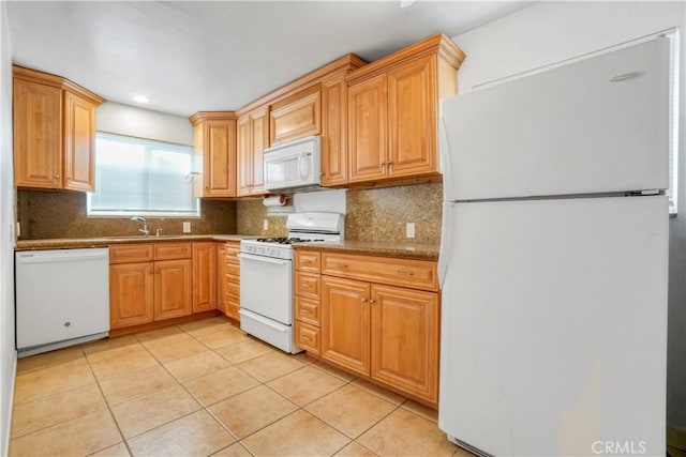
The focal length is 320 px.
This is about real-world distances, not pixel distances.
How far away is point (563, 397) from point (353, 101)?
2205 mm

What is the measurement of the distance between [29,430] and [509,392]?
230 centimetres

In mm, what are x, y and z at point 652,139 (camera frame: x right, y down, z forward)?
(977, -281, 1002)

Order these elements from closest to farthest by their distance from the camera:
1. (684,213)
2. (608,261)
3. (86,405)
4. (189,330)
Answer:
(608,261) < (684,213) < (86,405) < (189,330)

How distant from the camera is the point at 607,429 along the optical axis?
1072 millimetres

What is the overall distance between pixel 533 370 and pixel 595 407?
0.65 feet

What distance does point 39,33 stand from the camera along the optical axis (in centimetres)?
213

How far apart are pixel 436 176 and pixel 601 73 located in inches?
43.6

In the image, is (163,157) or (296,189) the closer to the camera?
(296,189)

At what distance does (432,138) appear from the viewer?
204 cm

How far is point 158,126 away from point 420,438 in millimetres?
4002

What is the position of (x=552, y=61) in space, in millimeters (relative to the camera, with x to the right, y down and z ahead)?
(1218, -972, 1843)

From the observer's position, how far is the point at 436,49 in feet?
6.61

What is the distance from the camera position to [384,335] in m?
1.89

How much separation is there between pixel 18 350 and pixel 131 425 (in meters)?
1.59

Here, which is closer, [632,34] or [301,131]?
[632,34]

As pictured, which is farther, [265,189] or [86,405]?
[265,189]

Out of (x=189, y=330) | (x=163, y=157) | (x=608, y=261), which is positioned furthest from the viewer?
(x=163, y=157)

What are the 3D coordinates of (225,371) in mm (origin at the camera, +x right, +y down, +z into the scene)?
(-832, 1018, 2248)

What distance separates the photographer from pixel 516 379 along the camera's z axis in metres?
1.24

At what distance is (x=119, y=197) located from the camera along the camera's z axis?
3.46m

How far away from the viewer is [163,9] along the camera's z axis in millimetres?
1901

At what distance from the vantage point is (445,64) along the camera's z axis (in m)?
2.10
